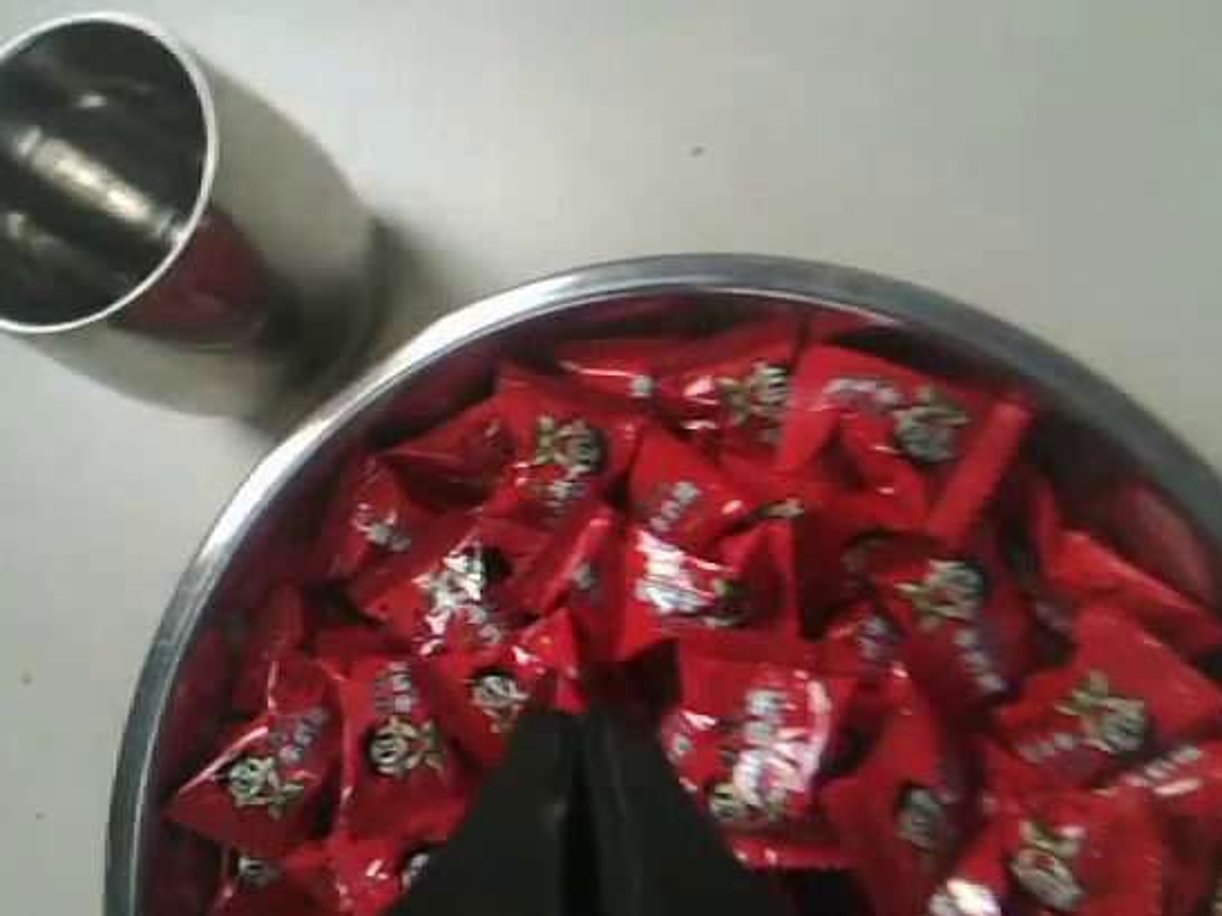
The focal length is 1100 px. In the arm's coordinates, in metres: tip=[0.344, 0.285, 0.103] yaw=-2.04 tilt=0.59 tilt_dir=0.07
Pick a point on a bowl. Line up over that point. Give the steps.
Bowl: pixel (1178, 519)
Going straight down, the gripper lands at: (718, 732)
Gap right in the picture ≈ 0.077 m
Gap up in the picture ≈ 0.039 m
Picture right, in the arm's axes = (cos(yaw), sin(yaw)) = (cos(-2.04), sin(-2.04)) = (-0.452, -0.892)
Picture up, in the arm's axes = (-sin(yaw), cos(yaw)) = (0.892, -0.452)
Move = gap right × picture right + gap up × picture up = 0.077 × (-0.452, -0.892) + 0.039 × (0.892, -0.452) = (0.000, -0.086) m
New position = tip + move = (0.344, 0.285) + (0.000, -0.086) = (0.344, 0.199) m
Distance to move = √(0.000² + (-0.086)²) = 0.086 m
Lined up before the move (within 0.02 m)? 0.086 ≥ 0.02, so no
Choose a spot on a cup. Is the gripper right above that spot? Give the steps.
Cup: pixel (126, 213)
Going straight down, the gripper lands at: (718, 732)
Gap right in the picture ≈ -0.132 m
Gap up in the picture ≈ 0.108 m
Picture right, in the arm's axes = (cos(yaw), sin(yaw)) = (cos(-2.04), sin(-2.04)) = (-0.452, -0.892)
Picture up, in the arm's axes = (-sin(yaw), cos(yaw)) = (0.892, -0.452)
Move = gap right × picture right + gap up × picture up = -0.132 × (-0.452, -0.892) + 0.108 × (0.892, -0.452) = (0.156, 0.069) m
New position = tip + move = (0.344, 0.285) + (0.156, 0.069) = (0.500, 0.354) m
Distance to move = √(0.156² + 0.069²) = 0.171 m
Lined up (within 0.02 m)? 0.171 ≥ 0.02, so no
